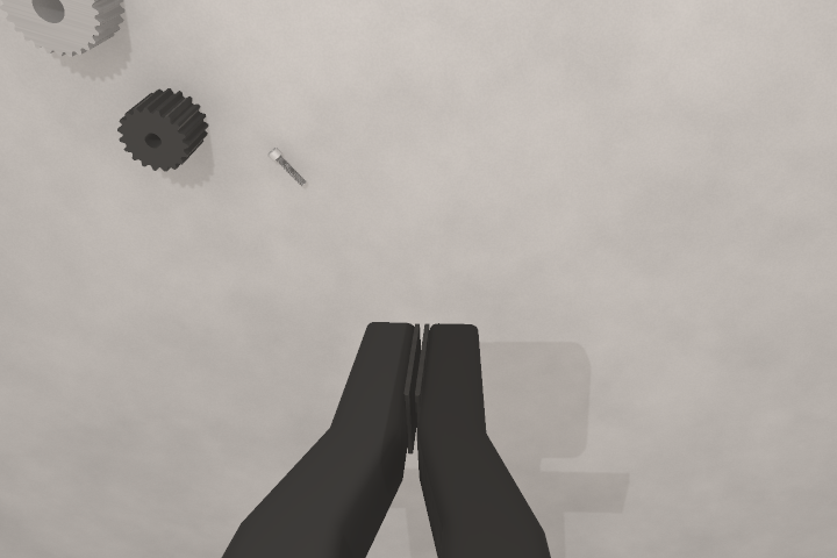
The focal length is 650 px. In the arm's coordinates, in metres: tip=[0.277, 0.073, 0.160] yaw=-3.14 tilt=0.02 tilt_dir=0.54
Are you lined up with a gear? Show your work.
Gear: pixel (163, 129)
Where the gripper would land: (462, 112)
Gap right in the picture ~ -0.104 m
Gap up in the picture ~ -0.003 m
Picture right, in the arm's axes = (cos(yaw), sin(yaw)) = (cos(-3.14), sin(-3.14)) = (-1.000, -0.002)
Picture up, in the arm's axes = (-sin(yaw), cos(yaw)) = (0.002, -1.000)
Move = gap right * picture right + gap up * picture up = -0.104 * (-1.000, -0.002) + (-0.003) * (0.002, -1.000) = (0.104, 0.003) m
New position = tip + move = (0.277, 0.073) + (0.104, 0.003) = (0.381, 0.076) m
Length of the move = sqrt(0.104**2 + 0.003**2) = 0.104 m
Lined up (within 0.02 m)? 0.104 >= 0.02, so no
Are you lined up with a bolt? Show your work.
Bolt: pixel (285, 164)
Where the gripper would land: (462, 112)
Gap right in the picture ~ -0.068 m
Gap up in the picture ~ -0.023 m
Picture right, in the arm's axes = (cos(yaw), sin(yaw)) = (cos(-3.14), sin(-3.14)) = (-1.000, -0.002)
Picture up, in the arm's axes = (-sin(yaw), cos(yaw)) = (0.002, -1.000)
Move = gap right * picture right + gap up * picture up = -0.068 * (-1.000, -0.002) + (-0.023) * (0.002, -1.000) = (0.068, 0.023) m
New position = tip + move = (0.277, 0.073) + (0.068, 0.023) = (0.345, 0.096) m
Length of the move = sqrt(0.068**2 + 0.023**2) = 0.072 m
Lined up (within 0.02 m)? 0.072 >= 0.02, so no
